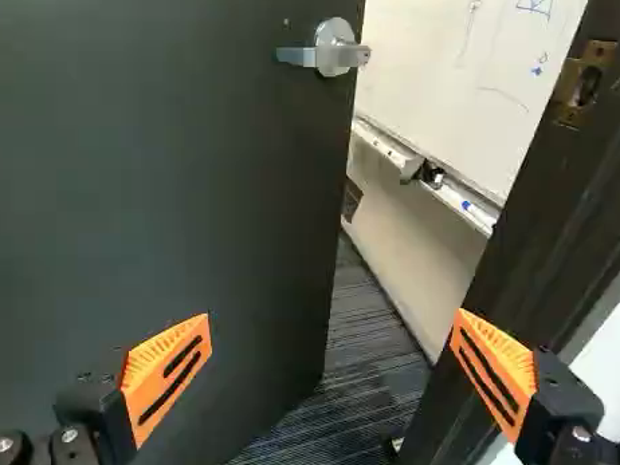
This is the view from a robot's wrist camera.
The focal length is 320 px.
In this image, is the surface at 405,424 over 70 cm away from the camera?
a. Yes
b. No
a. Yes

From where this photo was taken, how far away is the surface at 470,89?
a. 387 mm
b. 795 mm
b. 795 mm

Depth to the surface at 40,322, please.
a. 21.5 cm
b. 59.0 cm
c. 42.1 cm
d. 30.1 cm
c. 42.1 cm

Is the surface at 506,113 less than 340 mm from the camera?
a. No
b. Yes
a. No

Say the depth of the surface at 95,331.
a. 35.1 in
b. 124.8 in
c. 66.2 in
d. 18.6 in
d. 18.6 in

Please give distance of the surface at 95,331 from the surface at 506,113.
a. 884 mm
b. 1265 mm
a. 884 mm

